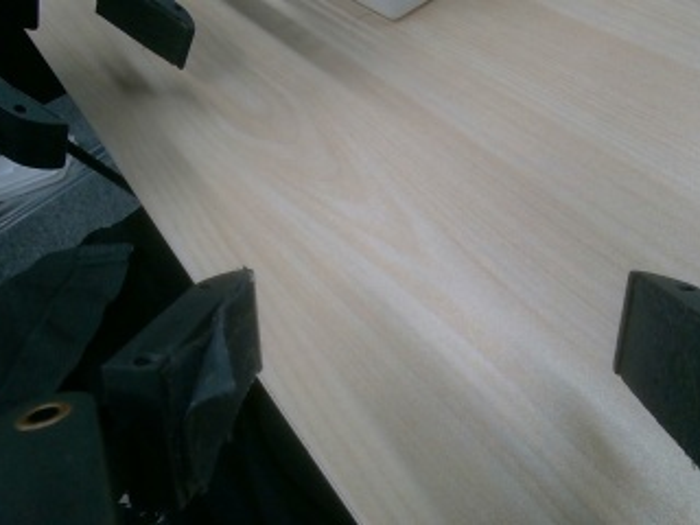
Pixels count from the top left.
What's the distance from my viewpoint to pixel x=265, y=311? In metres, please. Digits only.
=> 0.157
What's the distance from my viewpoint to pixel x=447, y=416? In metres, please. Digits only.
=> 0.125
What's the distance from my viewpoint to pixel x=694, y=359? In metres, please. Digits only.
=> 0.069
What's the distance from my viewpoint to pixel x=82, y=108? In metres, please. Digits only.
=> 0.247
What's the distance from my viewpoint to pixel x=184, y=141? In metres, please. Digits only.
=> 0.214
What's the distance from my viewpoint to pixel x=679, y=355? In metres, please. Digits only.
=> 0.073
